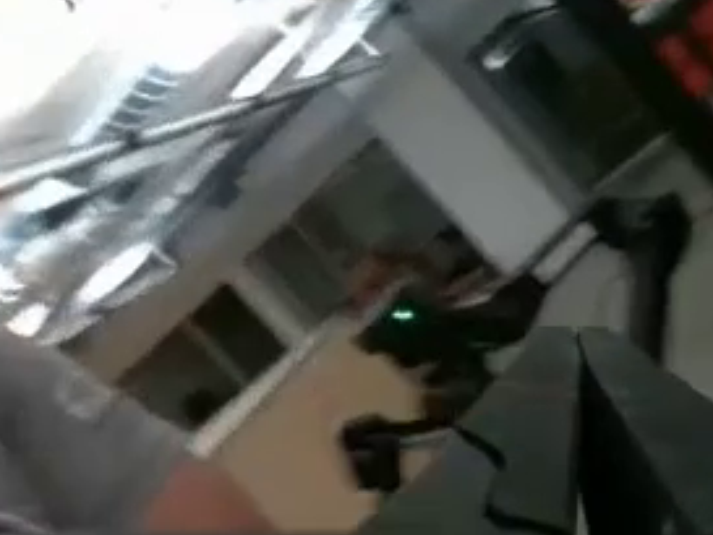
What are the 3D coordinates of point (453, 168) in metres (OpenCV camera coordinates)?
(0.623, -0.631, 5.308)

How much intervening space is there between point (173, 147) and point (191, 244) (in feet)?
1.995

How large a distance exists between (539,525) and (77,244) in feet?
18.527

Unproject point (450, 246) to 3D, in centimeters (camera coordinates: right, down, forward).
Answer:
(60.7, -13.4, 531.8)

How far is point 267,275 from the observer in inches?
211.47

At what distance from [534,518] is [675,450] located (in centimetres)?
1.7

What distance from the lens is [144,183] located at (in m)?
5.444

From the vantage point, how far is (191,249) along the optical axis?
5462mm

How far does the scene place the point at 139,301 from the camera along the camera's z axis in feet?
17.747

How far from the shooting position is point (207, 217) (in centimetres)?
546.1

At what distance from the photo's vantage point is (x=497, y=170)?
17.228ft

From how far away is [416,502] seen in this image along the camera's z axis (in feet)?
0.211

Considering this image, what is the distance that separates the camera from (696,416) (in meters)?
0.074

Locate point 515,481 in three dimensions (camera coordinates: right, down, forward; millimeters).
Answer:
(12, 17, 65)

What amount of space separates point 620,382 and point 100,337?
5.549m

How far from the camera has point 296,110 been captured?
17.689ft
